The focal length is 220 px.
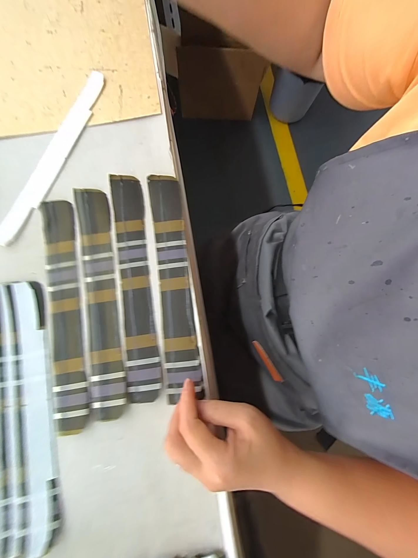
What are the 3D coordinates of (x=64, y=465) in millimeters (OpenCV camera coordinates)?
(-147, 189, 222)

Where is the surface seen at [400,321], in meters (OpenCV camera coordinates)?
(0.126, 0.028, 0.144)

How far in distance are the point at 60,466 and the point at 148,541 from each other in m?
0.11

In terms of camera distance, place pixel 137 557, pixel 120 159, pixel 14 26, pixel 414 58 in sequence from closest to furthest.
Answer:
pixel 414 58 → pixel 137 557 → pixel 120 159 → pixel 14 26

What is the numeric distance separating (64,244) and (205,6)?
26.7 cm

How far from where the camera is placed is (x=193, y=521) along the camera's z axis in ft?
0.69

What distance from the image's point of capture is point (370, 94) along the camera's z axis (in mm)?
199

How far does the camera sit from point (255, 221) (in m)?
0.41

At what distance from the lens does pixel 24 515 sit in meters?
0.21

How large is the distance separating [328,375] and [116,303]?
0.23 m

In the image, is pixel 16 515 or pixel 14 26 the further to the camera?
pixel 14 26

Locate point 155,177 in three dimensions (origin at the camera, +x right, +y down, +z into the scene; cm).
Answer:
(-6.5, -12.4, 26.8)

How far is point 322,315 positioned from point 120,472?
249mm

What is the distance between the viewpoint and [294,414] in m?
0.36

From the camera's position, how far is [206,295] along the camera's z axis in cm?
43.9

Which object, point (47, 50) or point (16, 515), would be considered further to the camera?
point (47, 50)

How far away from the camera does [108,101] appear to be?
297 millimetres

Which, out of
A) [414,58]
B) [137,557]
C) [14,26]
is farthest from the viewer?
[14,26]

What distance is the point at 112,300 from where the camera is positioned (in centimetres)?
25.4

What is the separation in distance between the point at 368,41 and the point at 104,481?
1.510 ft

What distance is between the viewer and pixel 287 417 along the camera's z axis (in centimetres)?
37.5

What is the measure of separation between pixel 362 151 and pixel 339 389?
0.639 feet

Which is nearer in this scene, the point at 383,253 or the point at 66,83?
the point at 383,253
